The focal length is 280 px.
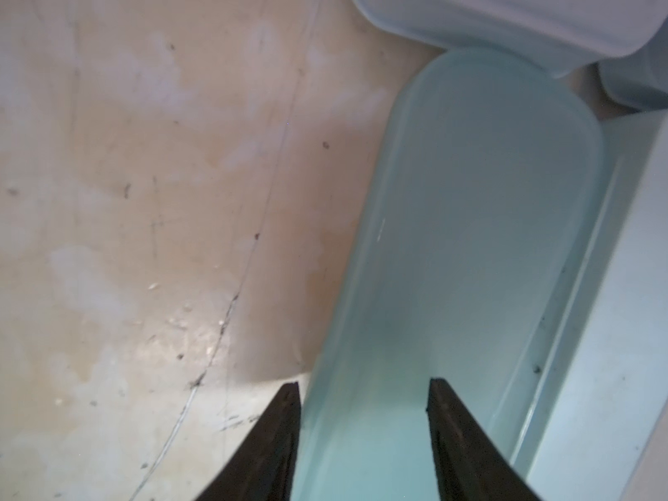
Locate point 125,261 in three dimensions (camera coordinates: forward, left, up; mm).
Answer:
(89, 60, -3)

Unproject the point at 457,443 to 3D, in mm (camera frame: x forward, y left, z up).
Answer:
(71, -33, -47)

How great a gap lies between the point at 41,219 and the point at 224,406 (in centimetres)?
7.5

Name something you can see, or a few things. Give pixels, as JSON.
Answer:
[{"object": "teal pencil case", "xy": [470, 217]}]

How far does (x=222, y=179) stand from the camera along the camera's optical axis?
0.086 m

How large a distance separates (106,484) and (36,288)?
6.8 centimetres

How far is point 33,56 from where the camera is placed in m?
0.074

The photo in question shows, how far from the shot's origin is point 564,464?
10.7cm

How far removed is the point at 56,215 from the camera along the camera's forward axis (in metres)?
0.083

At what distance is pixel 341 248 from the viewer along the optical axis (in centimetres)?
9.7

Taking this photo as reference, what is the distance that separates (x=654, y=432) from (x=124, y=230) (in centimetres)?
22.3

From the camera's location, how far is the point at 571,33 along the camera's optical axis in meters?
0.065

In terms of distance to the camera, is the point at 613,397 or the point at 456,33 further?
the point at 613,397

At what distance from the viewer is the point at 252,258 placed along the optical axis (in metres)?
0.093

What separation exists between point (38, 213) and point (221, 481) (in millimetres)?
80

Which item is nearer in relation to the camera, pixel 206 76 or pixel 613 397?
pixel 206 76

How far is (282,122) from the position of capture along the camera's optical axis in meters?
0.085
